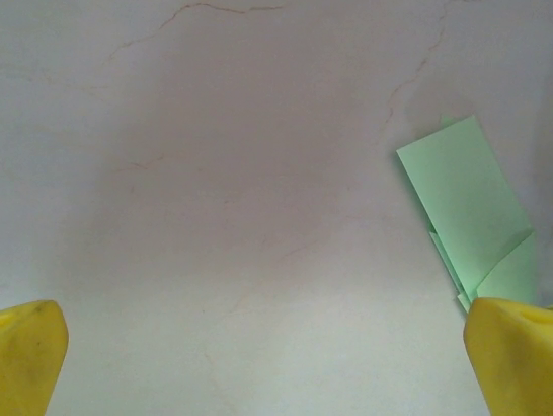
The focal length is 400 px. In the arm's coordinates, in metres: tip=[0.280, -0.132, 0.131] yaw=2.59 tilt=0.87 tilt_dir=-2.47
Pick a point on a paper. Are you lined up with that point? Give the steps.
Paper: at (483, 235)
Where the gripper would land if lowered vertically: (176, 320)
Offset right in the image: about 0.215 m
Offset up in the image: about 0.054 m
Image right, in the arm's axes = (cos(yaw), sin(yaw)) = (cos(2.59), sin(2.59)) = (-0.852, 0.524)
Image up, in the arm's axes = (-sin(yaw), cos(yaw)) = (-0.524, -0.852)
Move = offset right * image right + offset up * image up = 0.215 * (-0.852, 0.524) + 0.054 * (-0.524, -0.852) = (-0.211, 0.067) m
New position = tip + move = (0.280, -0.132) + (-0.211, 0.067) = (0.069, -0.065) m
Length of the move = sqrt((-0.211)^2 + 0.067^2) = 0.221 m
Lined up (within 0.02 m)? 0.221 >= 0.02, so no
